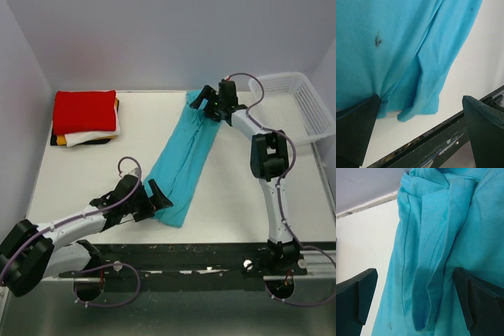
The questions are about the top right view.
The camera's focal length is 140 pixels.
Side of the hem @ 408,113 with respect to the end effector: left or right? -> Left, no doubt.
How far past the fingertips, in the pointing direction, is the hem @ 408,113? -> I'd say 0.3 inches.
